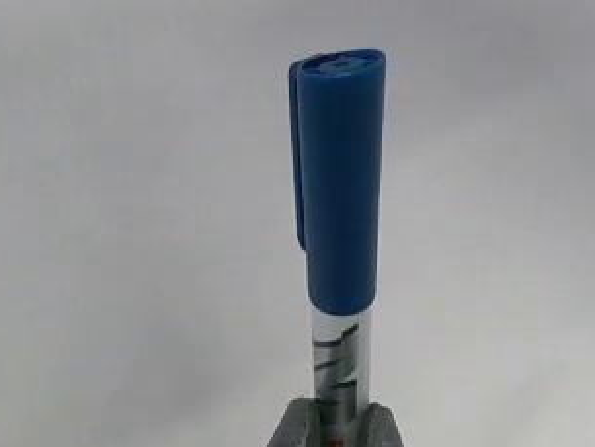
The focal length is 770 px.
Q1. Quick check: width of the blue cap at (336, 88)?
A1. 12 mm or so.

Q2. Report the depth value at the blue cap at (336, 88).
A2. 97 mm from the camera.

